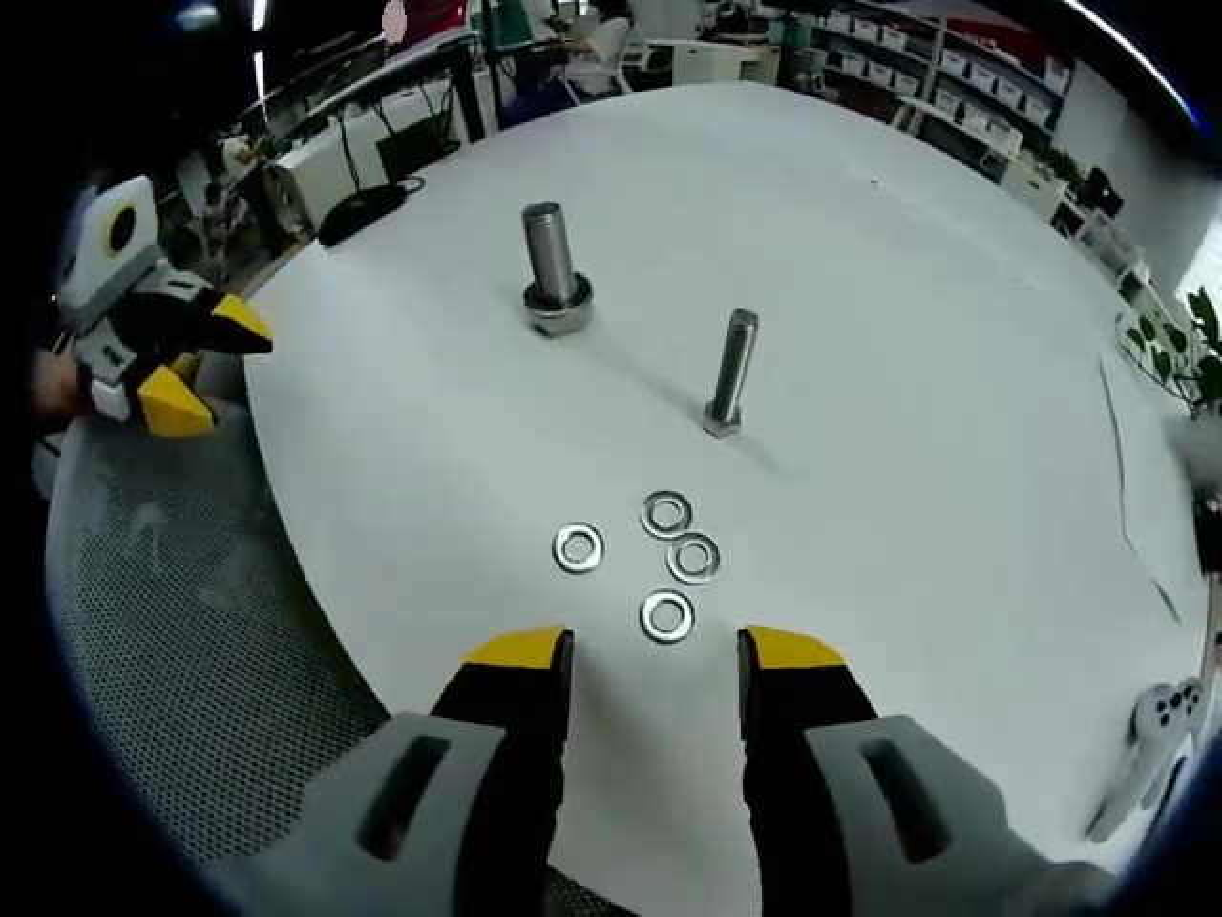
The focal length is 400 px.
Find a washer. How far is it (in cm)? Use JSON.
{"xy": [663, 597], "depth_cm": 13.9}
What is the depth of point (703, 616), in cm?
13.5
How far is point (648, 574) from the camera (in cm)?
14.3
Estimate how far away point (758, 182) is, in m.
0.297
